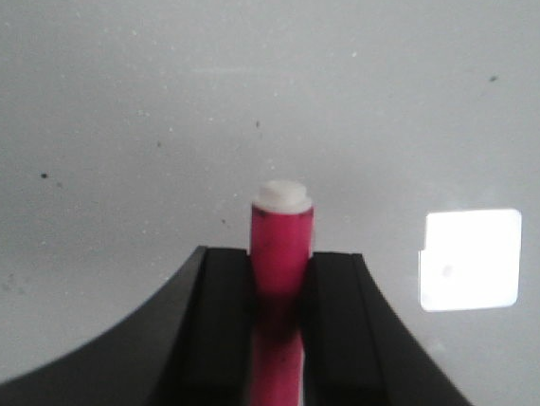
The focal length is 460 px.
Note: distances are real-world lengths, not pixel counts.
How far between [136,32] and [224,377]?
9.9 centimetres

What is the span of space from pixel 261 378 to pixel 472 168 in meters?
0.088

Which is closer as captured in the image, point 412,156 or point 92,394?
point 92,394

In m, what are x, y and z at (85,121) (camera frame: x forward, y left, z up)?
(0.138, 0.054, 0.024)

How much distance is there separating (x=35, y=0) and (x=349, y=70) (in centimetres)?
9.0

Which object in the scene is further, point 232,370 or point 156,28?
point 156,28

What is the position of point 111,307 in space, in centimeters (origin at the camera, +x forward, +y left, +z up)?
(15.2, 5.0, -3.3)

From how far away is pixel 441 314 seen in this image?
15.4cm

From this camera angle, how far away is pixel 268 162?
14.1 cm

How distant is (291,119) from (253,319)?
2.39 inches

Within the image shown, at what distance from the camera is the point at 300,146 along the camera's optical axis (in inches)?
5.51

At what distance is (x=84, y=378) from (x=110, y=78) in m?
0.093

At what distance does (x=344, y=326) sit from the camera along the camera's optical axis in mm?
87

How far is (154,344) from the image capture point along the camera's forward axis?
0.251 ft

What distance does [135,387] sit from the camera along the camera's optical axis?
0.215 feet

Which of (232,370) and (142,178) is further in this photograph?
(142,178)

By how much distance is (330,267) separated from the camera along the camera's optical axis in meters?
0.109

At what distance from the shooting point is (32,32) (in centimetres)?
13.2

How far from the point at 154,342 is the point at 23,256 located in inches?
3.58

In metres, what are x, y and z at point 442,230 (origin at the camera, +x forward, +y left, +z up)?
(0.147, -0.055, -0.008)

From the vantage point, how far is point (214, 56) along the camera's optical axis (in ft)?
0.438
